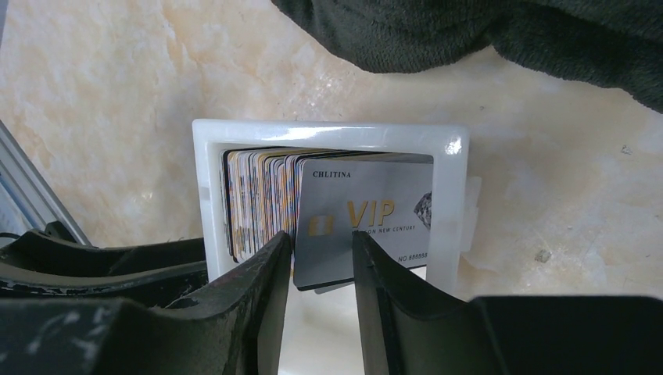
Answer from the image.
How much deeper does pixel (408, 191) sit in the image than pixel (461, 142), in centimetres? Tell me briefly.

Estimated 3.9 centimeters.

Tell me which of pixel (51, 211) and pixel (331, 285) is more distant from the lens. Answer in a sentence.

Pixel (51, 211), it's more distant.

Quick check: how far is pixel (55, 43) from pixel (408, 191), in centimetres? Answer in a sentence.

It's about 36.8 centimeters.

please estimate depth for pixel (306, 156)
[centimetres] Answer in a sentence.

The camera is 13.2 centimeters from pixel (306, 156).

So how far is pixel (306, 156) from pixel (51, 211), in centimetres? Answer in a sentence.

It's about 41.0 centimeters.

Depth to pixel (157, 155), please. [centimetres] Tell me briefly.

28.7 centimeters or so.

From where this photo was taken, how far away is pixel (55, 43), in centimetres? Tell me briefly.

Roughly 31.6 centimeters.

Could you tell me how far apart pixel (157, 155) and pixel (461, 142) really are, in centimetres? Tell me briefly.

Estimated: 26.3 centimeters.

